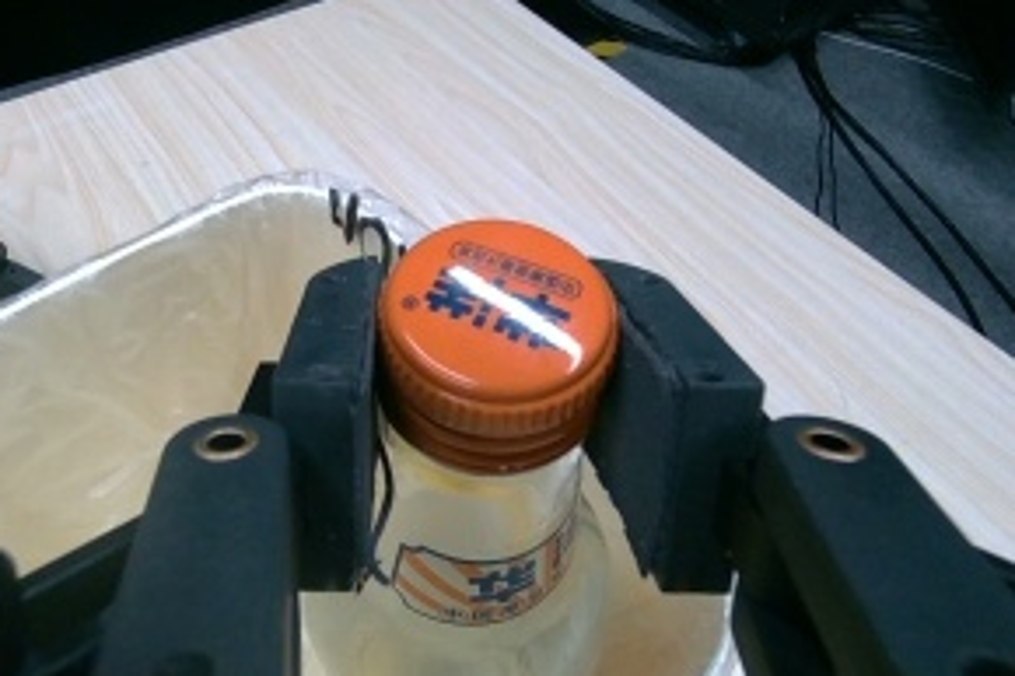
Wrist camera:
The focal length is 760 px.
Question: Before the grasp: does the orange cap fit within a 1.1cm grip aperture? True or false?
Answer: false

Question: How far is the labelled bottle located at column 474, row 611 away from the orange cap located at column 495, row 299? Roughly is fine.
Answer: My estimate is 4cm.

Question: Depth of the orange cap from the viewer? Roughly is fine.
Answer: That's 9cm.

